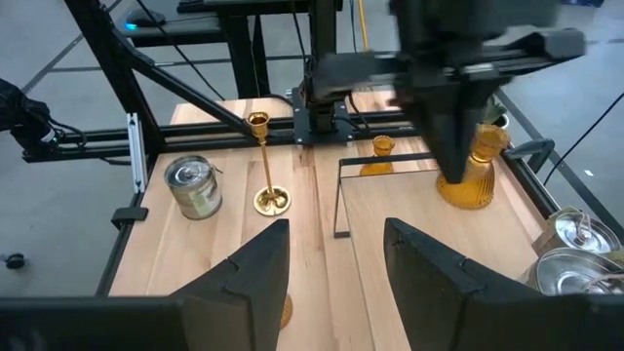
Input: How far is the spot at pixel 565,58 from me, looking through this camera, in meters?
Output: Roughly 0.213 meters.
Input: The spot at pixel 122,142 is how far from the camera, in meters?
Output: Approximately 0.703 meters.
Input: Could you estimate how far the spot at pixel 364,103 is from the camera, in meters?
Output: Roughly 0.787 meters from the viewpoint.
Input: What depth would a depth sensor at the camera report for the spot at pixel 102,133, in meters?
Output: Depth: 0.715 meters.
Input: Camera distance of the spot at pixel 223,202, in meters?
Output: About 0.594 meters from the camera.
